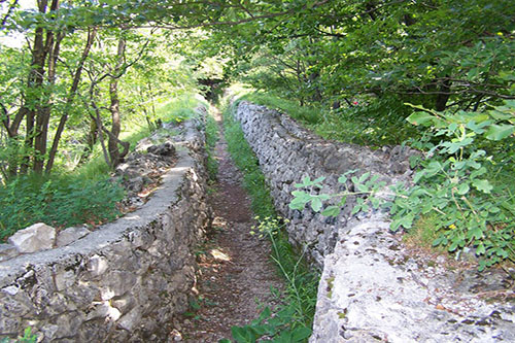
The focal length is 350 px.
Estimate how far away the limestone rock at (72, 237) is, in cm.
351.2
